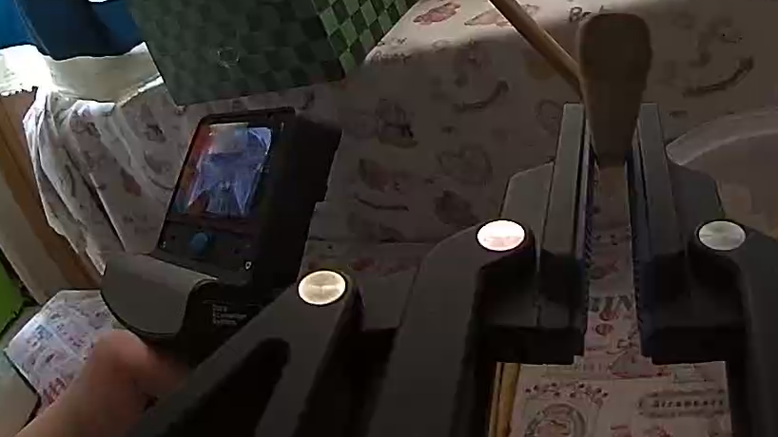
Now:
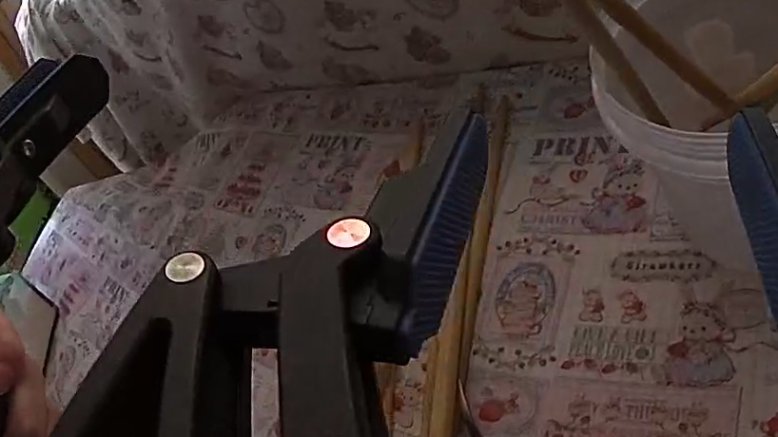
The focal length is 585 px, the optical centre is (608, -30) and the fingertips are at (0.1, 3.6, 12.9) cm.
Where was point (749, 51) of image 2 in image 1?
[763, 213]
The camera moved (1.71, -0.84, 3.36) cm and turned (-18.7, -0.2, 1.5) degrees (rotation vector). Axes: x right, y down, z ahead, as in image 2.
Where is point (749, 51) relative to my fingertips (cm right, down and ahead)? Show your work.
In image 1: (763, 213)
Lens distortion: too large to triangulate
Estimated depth ≈ 23.7 cm
Right of the camera ≈ 5.9 cm
Down from the camera ≈ 3.4 cm
Offset = (right, down, depth) - fingertips = (5.9, 3.4, 23.7) - (0.1, 3.6, 12.9) = (5.8, -0.2, 10.8) cm
Is that point where the fingertips would close? no
